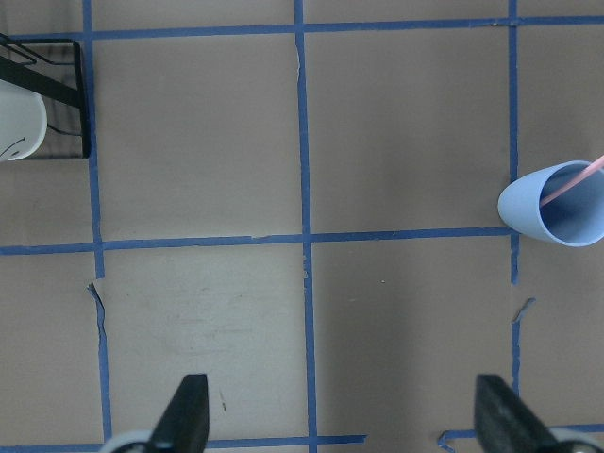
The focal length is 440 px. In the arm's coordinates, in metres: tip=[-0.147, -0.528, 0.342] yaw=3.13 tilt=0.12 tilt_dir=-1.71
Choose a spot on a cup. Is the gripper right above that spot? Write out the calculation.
Cup: at (557, 203)
Going straight down, the gripper lands at: (313, 279)
Offset right in the picture: about 0.268 m
Offset up in the picture: about 0.082 m
Picture right, in the arm's axes = (cos(yaw), sin(yaw)) = (cos(3.13), sin(3.13)) = (-1.000, 0.012)
Picture up, in the arm's axes = (-sin(yaw), cos(yaw)) = (-0.012, -1.000)
Move = offset right * picture right + offset up * picture up = 0.268 * (-1.000, 0.012) + 0.082 * (-0.012, -1.000) = (-0.269, -0.079) m
Goal = tip + move = (-0.147, -0.528) + (-0.269, -0.079) = (-0.416, -0.607) m
Distance to move = sqrt((-0.269)^2 + (-0.079)^2) = 0.280 m
Lined up (within 0.02 m)? 0.280 >= 0.02, so no
